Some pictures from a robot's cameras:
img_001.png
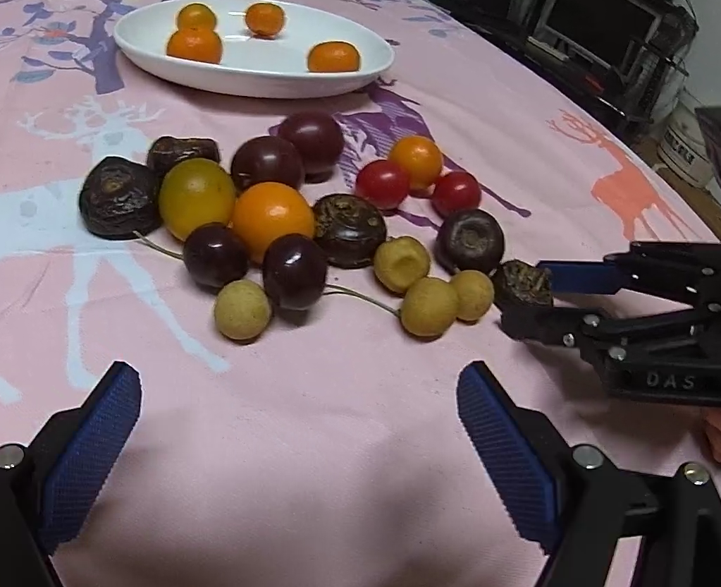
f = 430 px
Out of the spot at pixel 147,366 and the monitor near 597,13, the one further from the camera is the monitor near 597,13.
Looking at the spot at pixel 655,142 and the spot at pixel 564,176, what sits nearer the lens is the spot at pixel 564,176.
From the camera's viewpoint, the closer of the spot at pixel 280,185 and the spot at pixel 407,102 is the spot at pixel 280,185.
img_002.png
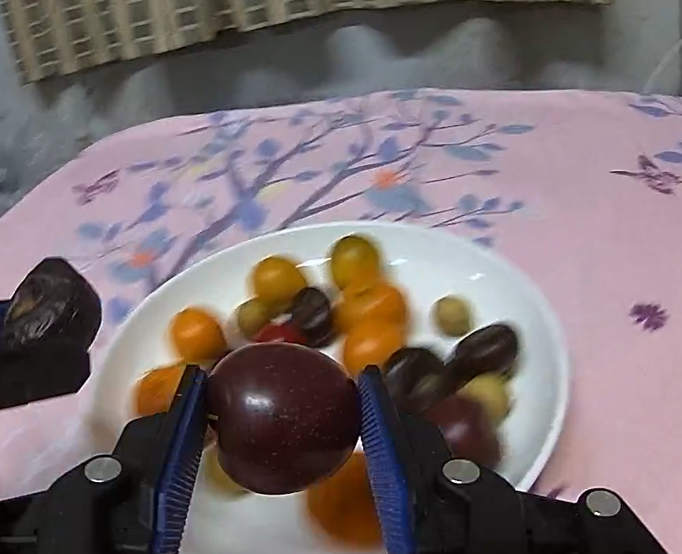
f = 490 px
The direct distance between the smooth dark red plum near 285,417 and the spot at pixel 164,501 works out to four centimetres.
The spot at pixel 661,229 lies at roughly thirty-two centimetres from the camera.
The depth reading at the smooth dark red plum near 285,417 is ten centimetres.
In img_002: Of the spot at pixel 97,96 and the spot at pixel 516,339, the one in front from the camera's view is the spot at pixel 516,339.
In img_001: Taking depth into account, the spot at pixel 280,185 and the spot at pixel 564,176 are twenty-eight centimetres apart.
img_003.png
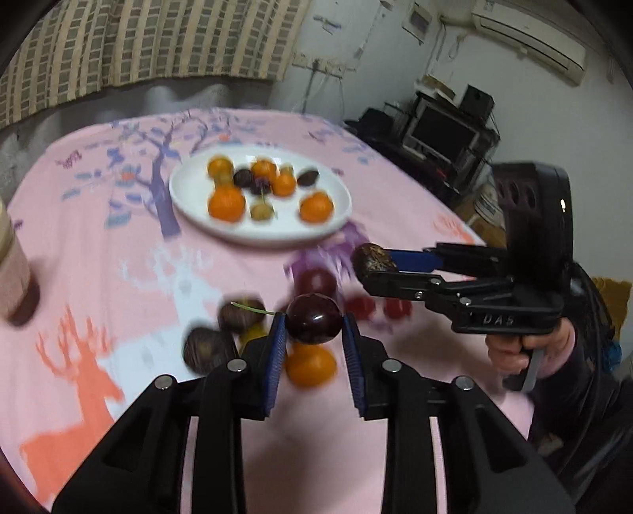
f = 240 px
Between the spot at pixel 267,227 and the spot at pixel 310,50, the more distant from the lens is the spot at pixel 310,50.
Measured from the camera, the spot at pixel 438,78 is one hundred twenty-one centimetres away.
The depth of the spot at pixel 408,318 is twenty-six centimetres.
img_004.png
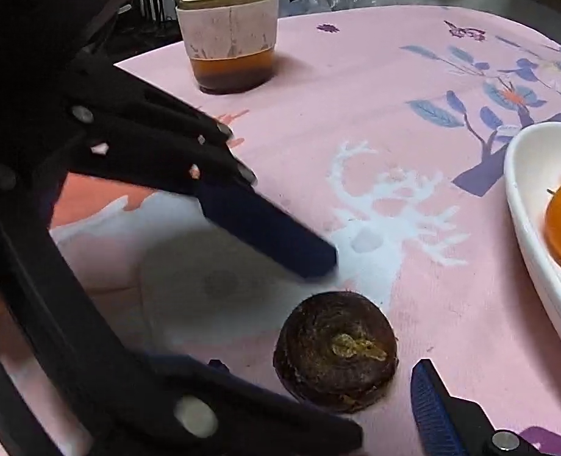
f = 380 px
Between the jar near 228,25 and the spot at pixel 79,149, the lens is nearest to the spot at pixel 79,149.
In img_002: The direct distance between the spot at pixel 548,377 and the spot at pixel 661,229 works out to twenty-one centimetres.
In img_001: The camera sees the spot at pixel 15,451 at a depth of six centimetres.
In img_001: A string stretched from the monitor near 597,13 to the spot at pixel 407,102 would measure one hundred forty-one centimetres.
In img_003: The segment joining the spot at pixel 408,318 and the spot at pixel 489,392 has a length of fifteen centimetres.
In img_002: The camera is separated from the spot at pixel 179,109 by one hundred eleven centimetres.
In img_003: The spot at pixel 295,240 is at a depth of twenty-six centimetres.
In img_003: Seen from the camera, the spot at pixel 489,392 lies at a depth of twenty centimetres.
